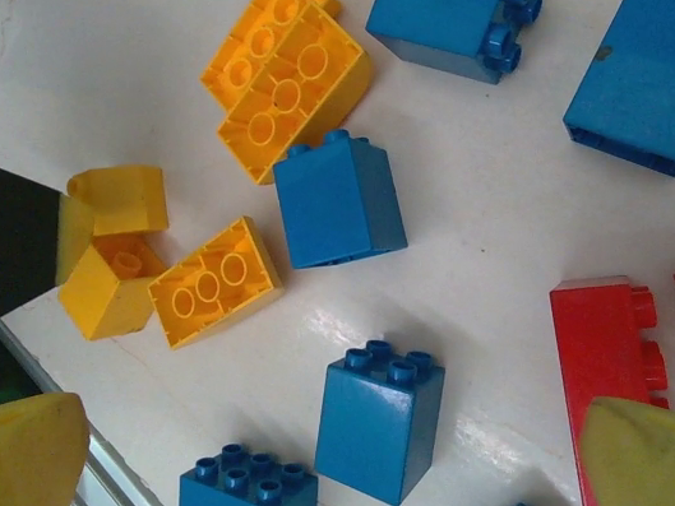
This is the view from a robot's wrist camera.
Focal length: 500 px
During a right-to-left gripper sweep in the camera's view, is the red lego seen at (601, 316) reached after or before the gripper's present spot?
Before
Should a gripper that must stay clear of the small blue lego seen at (252, 501) avoid moving left from the red lego seen at (601, 316), as seen by the camera?
Yes
After mirroring the image horizontally, which of the two has the larger x coordinate, the blue brick seen at (383, 394) or the small blue lego seen at (252, 501)?
The small blue lego
Suppose the small blue lego seen at (252, 501) and the red lego seen at (601, 316) were shifted, keeping their distances from the camera, so it looked straight through both. Which would be in front, the small blue lego seen at (252, 501) or the red lego seen at (601, 316)?
The red lego
If the image is read out row by row starting from the top, is the red lego seen at (601, 316) reached before the small blue lego seen at (252, 501)?
Yes
